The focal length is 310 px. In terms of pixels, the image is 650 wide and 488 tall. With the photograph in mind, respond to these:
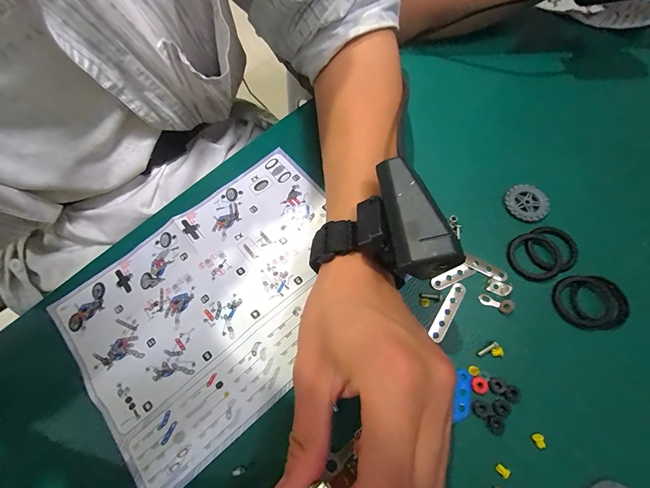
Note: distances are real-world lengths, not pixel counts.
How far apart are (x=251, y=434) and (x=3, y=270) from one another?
0.36 m

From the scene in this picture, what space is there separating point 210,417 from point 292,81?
777mm

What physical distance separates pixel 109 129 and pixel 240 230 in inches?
5.92

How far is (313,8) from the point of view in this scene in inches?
9.17

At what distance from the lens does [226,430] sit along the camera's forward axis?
0.21 meters

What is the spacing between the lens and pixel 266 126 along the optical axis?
0.46 meters

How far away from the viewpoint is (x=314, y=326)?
0.17 meters

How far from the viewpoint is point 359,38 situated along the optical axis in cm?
23.9

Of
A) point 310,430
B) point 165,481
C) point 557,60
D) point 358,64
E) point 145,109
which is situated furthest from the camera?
point 557,60

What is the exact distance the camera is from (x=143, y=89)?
0.26 meters

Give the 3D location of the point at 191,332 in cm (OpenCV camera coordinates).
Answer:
(-9.9, 6.5, 22.9)

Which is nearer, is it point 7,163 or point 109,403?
point 109,403

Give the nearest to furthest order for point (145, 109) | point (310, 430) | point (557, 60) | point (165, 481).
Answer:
point (310, 430) < point (165, 481) < point (145, 109) < point (557, 60)

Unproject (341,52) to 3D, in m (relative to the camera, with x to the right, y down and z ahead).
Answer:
(0.013, -0.150, 0.243)

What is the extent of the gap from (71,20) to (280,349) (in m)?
0.25

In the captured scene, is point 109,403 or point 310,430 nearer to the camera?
point 310,430

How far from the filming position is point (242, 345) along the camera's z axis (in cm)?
22.4

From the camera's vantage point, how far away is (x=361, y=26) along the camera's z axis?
23.9 centimetres

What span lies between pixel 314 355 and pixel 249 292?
9.5cm

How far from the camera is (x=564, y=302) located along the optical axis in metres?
0.23

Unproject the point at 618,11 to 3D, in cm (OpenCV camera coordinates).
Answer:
(32.8, -25.9, 34.6)

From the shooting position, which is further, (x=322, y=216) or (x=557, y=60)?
(x=557, y=60)

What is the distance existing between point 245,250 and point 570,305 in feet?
0.82
